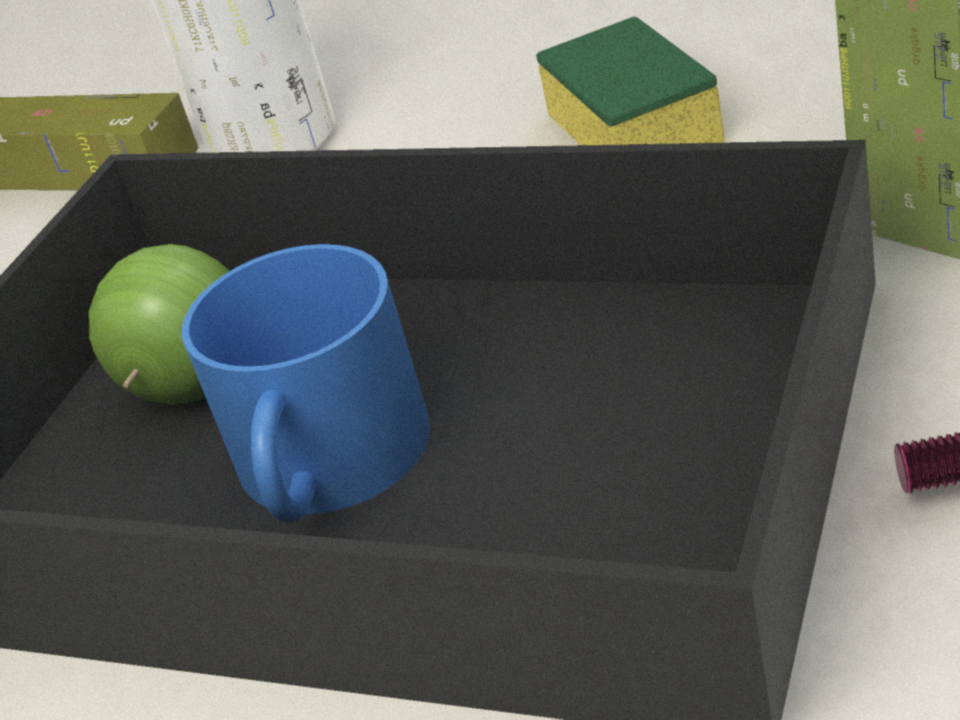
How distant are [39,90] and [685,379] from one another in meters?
0.597

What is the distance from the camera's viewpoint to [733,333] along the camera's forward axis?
0.683 m

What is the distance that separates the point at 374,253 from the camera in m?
0.771

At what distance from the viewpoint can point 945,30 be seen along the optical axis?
631 mm

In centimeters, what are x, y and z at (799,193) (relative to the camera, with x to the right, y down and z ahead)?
(13.9, -7.2, 67.1)

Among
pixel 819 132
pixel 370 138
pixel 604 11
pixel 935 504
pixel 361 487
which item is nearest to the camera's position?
pixel 935 504

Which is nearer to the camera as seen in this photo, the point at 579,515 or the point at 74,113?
the point at 579,515

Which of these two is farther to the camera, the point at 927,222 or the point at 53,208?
the point at 53,208

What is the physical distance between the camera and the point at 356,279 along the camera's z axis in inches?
26.23

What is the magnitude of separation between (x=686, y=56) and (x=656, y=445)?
27.2 cm

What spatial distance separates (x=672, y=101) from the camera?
2.601 feet

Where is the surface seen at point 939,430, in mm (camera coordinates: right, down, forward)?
(182, 28, 611)

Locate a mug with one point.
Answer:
(319, 399)

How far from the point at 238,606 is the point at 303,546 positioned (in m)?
0.049

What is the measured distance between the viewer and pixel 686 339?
687 millimetres

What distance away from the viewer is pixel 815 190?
667mm

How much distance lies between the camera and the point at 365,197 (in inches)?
29.51

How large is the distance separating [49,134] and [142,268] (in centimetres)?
26.4
